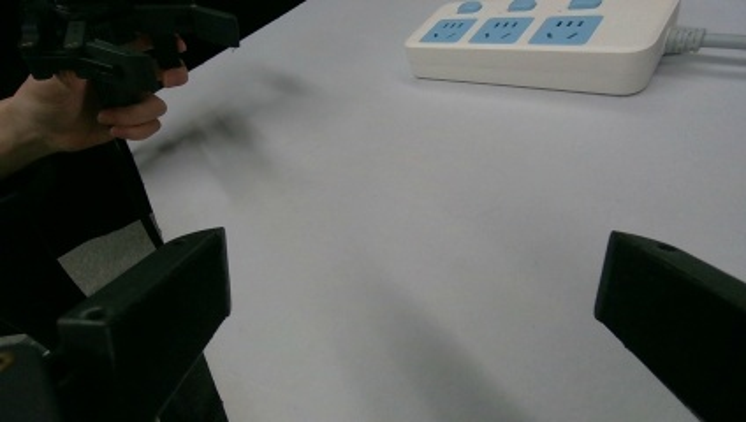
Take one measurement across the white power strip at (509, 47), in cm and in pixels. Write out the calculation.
Actual size ≈ 16.2 cm
Edges: (405, 47), (664, 47)
Apparent size = 664 - 405 = 259 px
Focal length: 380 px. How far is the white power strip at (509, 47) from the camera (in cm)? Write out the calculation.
Distance from the camera = focal length * actual size / apparent size = 380 * 16.2 / 259 = 23.8 cm
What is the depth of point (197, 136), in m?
0.382
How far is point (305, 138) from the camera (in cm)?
31.3
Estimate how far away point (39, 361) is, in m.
0.053
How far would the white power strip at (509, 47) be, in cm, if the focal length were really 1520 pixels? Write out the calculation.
Distance from the camera = focal length * actual size / apparent size = 1520 * 16.2 / 259 = 95.1 cm
